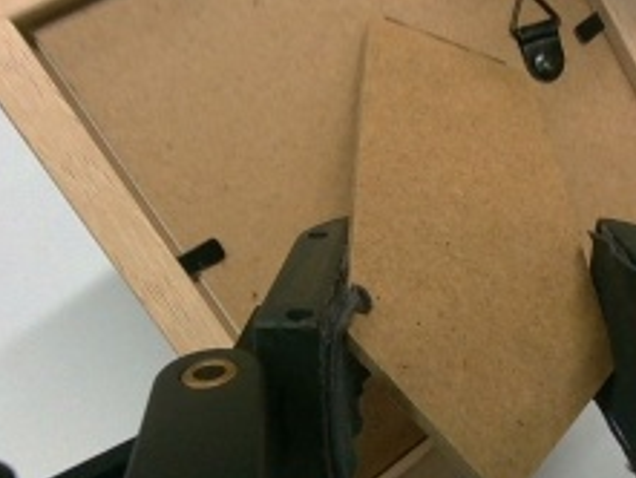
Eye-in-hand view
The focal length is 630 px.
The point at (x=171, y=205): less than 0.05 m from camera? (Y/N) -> N.
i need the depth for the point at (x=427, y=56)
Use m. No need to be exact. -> 0.12 m.
